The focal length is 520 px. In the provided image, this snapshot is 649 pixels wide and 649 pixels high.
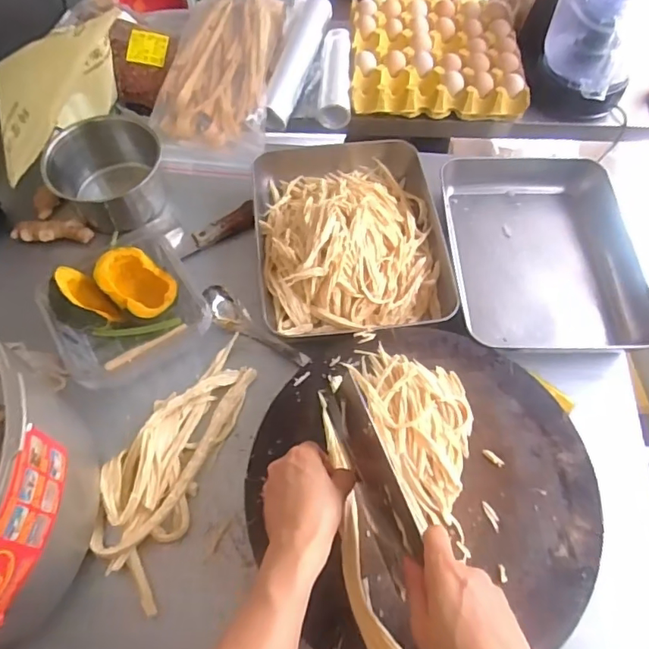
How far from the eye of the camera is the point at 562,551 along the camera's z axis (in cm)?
49.1

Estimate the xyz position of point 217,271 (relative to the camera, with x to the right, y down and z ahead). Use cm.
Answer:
(-15.0, -7.5, 72.7)

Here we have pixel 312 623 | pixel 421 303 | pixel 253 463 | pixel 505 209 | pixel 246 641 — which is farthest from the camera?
pixel 505 209

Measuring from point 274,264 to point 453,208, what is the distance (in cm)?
27.5

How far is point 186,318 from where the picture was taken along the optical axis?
0.649m

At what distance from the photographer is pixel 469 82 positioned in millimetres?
873

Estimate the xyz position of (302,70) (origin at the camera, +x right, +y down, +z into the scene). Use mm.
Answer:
(-38, -441, 905)

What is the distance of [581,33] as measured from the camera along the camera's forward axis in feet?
2.740

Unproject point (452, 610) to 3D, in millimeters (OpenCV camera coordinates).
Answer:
(85, 191, 347)

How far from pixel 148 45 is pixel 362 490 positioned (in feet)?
2.629

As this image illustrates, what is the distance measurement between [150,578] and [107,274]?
0.336 metres

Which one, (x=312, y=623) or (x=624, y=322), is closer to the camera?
(x=312, y=623)

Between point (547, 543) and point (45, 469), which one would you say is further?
point (547, 543)

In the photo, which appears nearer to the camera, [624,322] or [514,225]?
[624,322]

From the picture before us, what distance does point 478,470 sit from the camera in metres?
0.529

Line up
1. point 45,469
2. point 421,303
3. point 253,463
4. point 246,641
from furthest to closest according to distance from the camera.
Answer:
point 421,303, point 253,463, point 45,469, point 246,641

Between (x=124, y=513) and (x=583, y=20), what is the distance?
0.925 metres

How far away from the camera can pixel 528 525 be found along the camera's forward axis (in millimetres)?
506

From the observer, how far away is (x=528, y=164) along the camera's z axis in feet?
2.541

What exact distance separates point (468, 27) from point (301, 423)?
81.6 centimetres

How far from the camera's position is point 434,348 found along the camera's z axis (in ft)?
1.938

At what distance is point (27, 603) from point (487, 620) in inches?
15.99

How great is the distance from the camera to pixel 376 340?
595 mm
